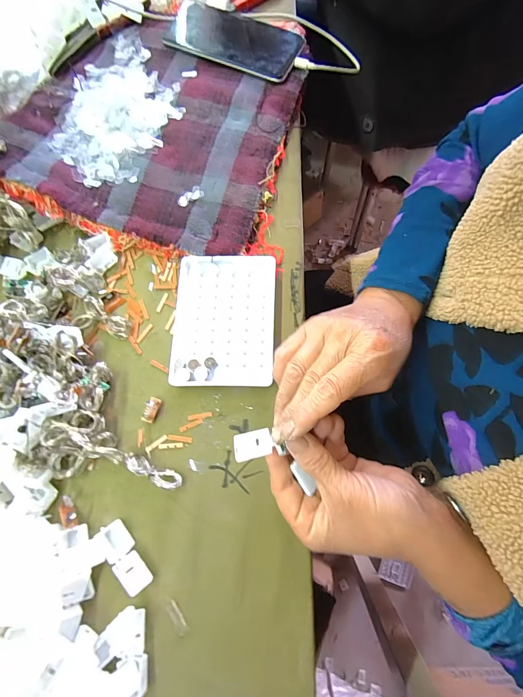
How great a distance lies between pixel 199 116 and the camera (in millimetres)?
375

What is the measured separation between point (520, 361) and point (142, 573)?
1.069 feet

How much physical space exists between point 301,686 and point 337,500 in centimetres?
15.1

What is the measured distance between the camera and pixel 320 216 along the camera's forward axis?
1.180 meters

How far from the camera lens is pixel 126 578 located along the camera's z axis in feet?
0.862

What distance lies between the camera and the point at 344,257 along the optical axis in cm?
115.2

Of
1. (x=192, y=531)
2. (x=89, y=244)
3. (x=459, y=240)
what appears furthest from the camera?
(x=89, y=244)

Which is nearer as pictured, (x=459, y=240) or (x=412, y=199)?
(x=459, y=240)

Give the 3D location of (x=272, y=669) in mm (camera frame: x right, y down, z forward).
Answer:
(11, 242, 239)

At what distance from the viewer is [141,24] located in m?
0.418

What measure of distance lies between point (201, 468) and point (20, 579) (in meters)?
0.151

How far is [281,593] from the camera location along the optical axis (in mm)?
256

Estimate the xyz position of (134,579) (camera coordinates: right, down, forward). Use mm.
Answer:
(-97, 182, 263)

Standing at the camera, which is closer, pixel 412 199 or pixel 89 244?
pixel 412 199

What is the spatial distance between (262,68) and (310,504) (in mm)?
463

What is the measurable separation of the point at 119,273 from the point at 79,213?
6.9 cm

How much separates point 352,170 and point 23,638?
1.433m

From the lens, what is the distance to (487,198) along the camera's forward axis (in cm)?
20.6

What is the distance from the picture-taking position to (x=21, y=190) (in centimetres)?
34.1

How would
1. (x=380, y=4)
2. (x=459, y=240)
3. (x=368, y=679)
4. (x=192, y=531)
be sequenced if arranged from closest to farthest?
(x=459, y=240) < (x=192, y=531) < (x=380, y=4) < (x=368, y=679)

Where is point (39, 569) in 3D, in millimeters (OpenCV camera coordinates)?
(-168, 171, 265)

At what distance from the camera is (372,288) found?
0.872ft

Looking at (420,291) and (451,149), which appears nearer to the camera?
(420,291)
